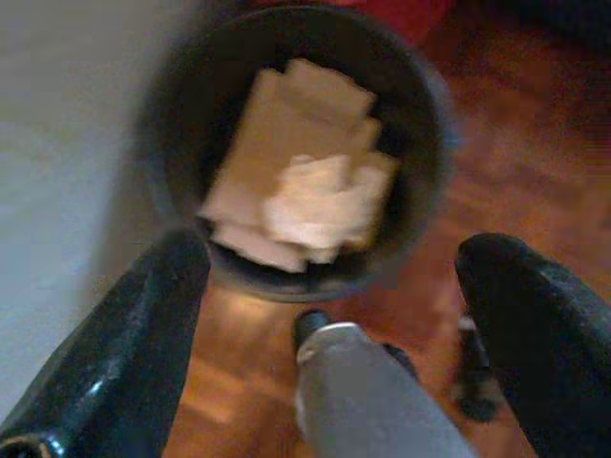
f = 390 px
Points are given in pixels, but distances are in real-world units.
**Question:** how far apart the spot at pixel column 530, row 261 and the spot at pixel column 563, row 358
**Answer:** 19 millimeters

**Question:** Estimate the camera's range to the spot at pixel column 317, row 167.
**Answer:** 491 millimeters

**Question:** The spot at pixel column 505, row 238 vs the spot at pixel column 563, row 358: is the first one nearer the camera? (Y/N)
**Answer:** N

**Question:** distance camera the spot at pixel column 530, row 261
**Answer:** 75 millimeters

